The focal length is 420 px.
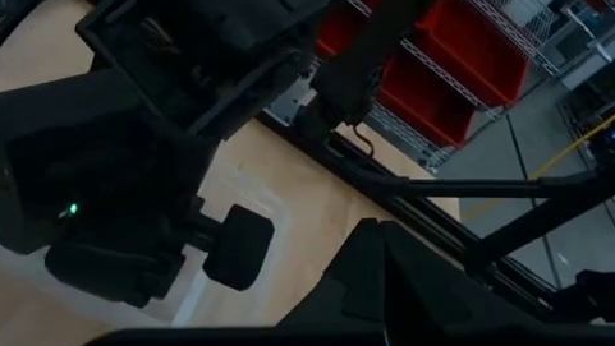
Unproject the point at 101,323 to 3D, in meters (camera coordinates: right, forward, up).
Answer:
(-0.165, 0.349, -0.121)

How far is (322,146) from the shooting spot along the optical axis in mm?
628

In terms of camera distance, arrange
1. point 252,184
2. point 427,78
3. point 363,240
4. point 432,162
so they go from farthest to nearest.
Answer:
point 432,162, point 427,78, point 252,184, point 363,240

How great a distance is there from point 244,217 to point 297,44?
0.534ft

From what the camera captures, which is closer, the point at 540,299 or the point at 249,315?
the point at 249,315

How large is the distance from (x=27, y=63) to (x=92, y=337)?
0.298m

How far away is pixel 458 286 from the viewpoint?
0.068 m

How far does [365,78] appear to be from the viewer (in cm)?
51.0

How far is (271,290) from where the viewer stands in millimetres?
458

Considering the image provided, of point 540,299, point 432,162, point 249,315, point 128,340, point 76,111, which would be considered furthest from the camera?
point 432,162

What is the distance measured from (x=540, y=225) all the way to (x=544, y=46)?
1.599m

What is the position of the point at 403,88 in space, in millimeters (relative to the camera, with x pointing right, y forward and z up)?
(475, 2006, 417)

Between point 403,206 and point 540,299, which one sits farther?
point 540,299

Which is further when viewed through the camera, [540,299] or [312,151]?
[540,299]

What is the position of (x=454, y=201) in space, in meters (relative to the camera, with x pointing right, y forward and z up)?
(0.294, 0.806, -0.056)

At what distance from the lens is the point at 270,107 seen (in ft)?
1.990

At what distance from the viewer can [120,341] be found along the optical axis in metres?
0.037

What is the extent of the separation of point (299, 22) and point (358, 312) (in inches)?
6.17

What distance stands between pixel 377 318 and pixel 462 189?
23.14 inches

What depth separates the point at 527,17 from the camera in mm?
1871

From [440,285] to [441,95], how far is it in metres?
2.118

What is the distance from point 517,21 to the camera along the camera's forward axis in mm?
1862

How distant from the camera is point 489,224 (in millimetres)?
2538
